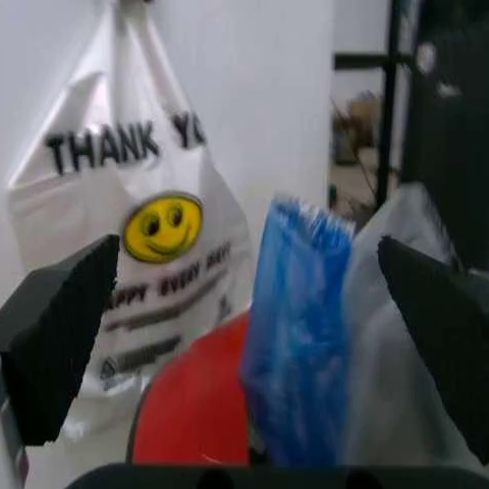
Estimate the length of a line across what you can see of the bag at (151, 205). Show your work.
Physical size ~ 26.8 cm
Edges: (17, 240), (226, 186)
Size in pixels = sqrt((226 - 17)**2 + (240 - 186)**2) = 216 px
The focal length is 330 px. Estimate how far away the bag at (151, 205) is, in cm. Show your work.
Distance = focal length * physical size / size in pixels = 330 * 26.8 / 216 = 40.9 cm
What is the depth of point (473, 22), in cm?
66.2
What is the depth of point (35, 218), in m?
0.35
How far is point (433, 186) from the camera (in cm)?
74.0
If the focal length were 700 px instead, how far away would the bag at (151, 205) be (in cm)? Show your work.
Distance = focal length * physical size / size in pixels = 700 * 26.8 / 216 = 86.9 cm
